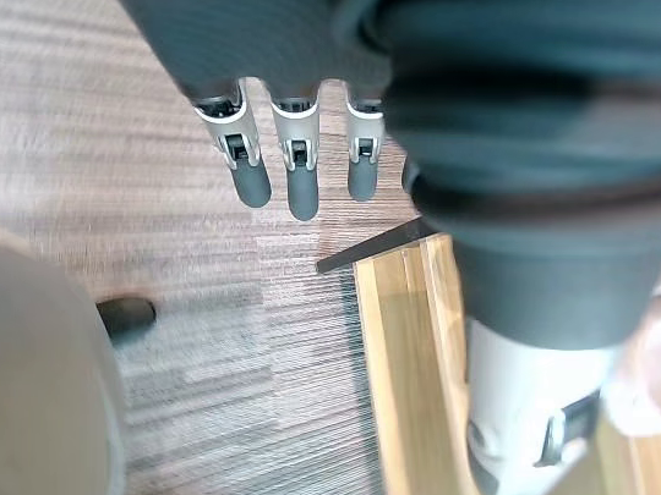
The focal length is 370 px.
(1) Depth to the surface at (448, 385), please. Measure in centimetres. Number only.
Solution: 38.0
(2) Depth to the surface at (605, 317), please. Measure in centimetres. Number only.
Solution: 5.3
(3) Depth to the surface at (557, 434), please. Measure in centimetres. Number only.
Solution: 6.7
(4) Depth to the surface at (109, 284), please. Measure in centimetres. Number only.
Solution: 48.1
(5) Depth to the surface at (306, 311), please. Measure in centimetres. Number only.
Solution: 58.8
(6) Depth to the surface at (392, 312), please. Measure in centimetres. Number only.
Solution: 51.6
